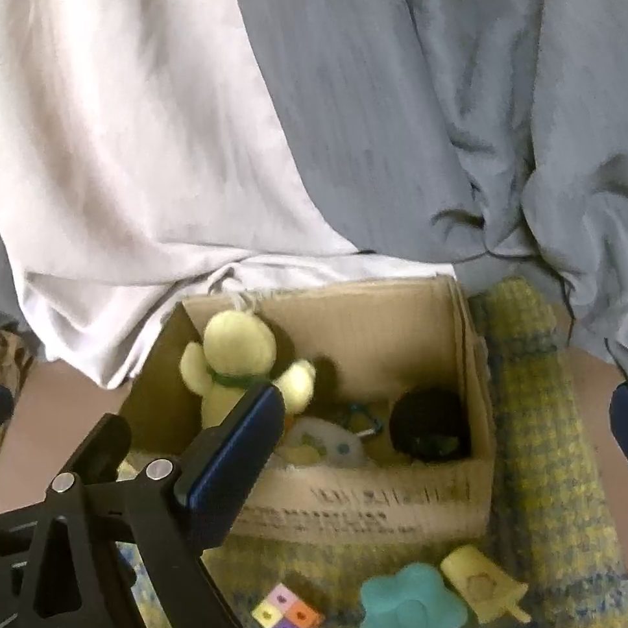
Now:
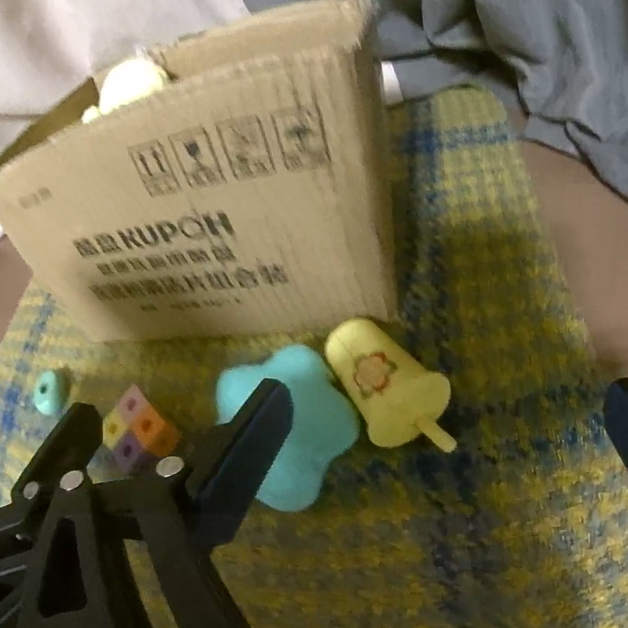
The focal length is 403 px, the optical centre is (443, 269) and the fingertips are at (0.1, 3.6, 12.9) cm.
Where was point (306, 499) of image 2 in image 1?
out of view
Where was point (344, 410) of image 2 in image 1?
[458, 605]
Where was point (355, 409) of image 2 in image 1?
[465, 603]
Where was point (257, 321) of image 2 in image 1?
[381, 541]
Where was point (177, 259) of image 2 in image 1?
[332, 523]
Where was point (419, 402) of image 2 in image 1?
[510, 601]
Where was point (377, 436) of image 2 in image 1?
[481, 619]
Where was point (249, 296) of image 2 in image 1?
[382, 535]
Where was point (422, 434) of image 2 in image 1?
[508, 612]
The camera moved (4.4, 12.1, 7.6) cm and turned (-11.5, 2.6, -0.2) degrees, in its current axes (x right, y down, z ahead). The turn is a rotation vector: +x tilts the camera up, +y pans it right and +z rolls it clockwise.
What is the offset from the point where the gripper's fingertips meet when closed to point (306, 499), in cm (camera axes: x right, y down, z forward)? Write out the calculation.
Same point in image 1: out of view, so can't triangulate
Depth by eye ≈ 14.0 cm
Right of the camera ≈ -5.7 cm
Down from the camera ≈ 9.6 cm
Offset = (right, down, depth) - fingertips = (-5.7, 9.6, 14.0) - (0.1, 3.6, 12.9) = (-5.8, 6.0, 1.1) cm
Between the fingers? no
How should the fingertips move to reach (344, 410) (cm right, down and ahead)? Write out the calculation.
Same point in image 1: (458, 605)
Lens distortion: too large to triangulate
Depth by eye ≈ 16.5 cm
Right of the camera ≈ -4.4 cm
Down from the camera ≈ 6.2 cm
Offset = (right, down, depth) - fingertips = (-4.4, 6.2, 16.5) - (0.1, 3.6, 12.9) = (-4.5, 2.6, 3.6) cm
Between the fingers? no
